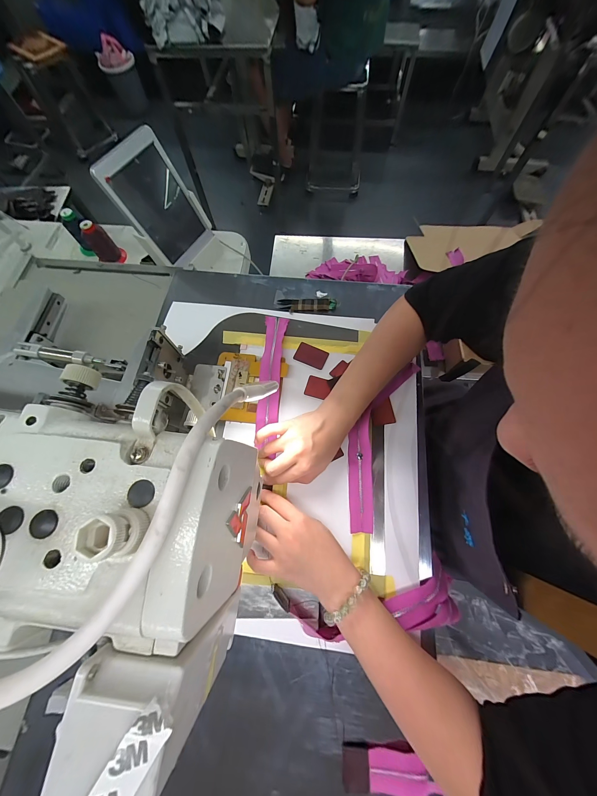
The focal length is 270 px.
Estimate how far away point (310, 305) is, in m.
0.476
